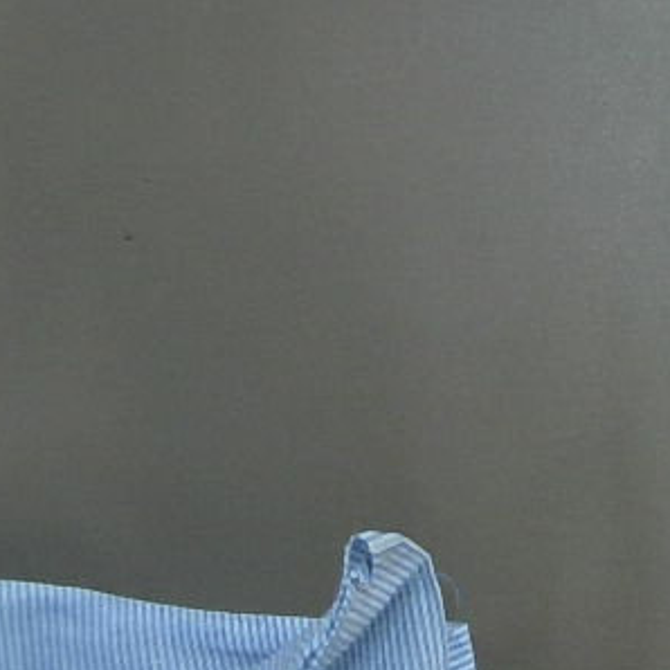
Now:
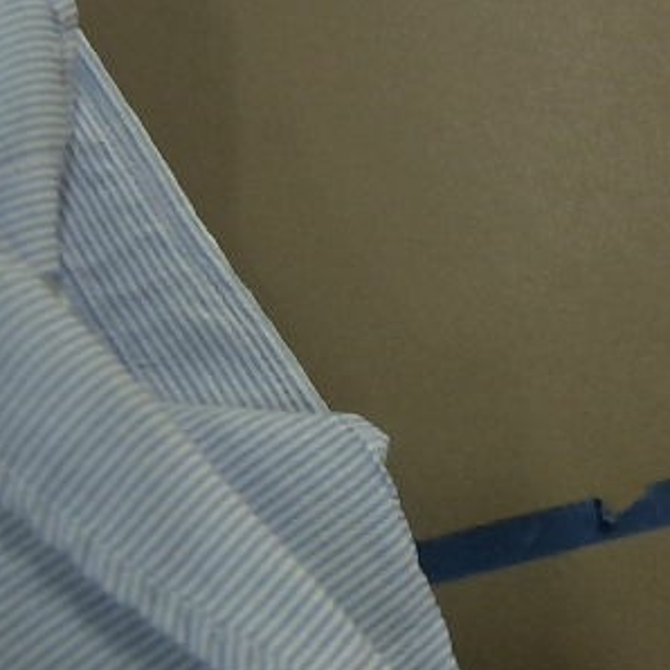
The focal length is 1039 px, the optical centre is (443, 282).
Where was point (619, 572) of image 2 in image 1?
out of view
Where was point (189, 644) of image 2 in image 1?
out of view
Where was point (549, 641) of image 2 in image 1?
out of view
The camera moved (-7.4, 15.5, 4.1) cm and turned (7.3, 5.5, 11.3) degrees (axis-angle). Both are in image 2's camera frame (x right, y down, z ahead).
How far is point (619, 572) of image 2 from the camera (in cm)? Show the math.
In image 1: out of view, so can't triangulate
Depth ≈ 22.3 cm
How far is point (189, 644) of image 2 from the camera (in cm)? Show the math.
In image 1: out of view, so can't triangulate
Depth ≈ 20.3 cm
